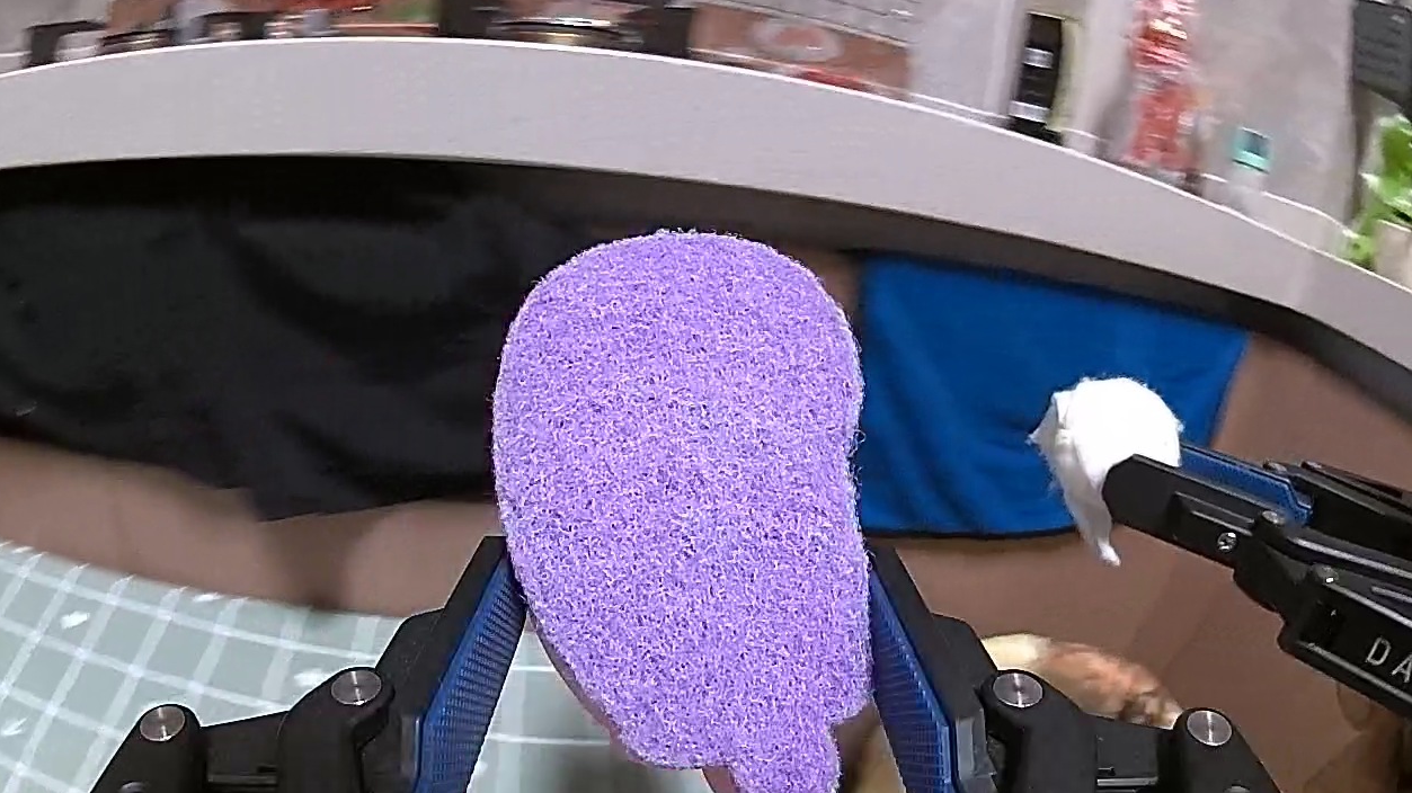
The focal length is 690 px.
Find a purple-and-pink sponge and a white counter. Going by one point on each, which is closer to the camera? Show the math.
Purple-and-pink sponge: at (683, 499), depth: about 10.8 cm
White counter: at (570, 105), depth: about 27.4 cm
Comparison: 10.8 < 27.4
Answer: purple-and-pink sponge
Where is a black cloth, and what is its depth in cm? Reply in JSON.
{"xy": [153, 341], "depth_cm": 28.3}
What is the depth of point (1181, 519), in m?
0.133
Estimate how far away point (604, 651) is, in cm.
9.5
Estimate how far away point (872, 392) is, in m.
0.364
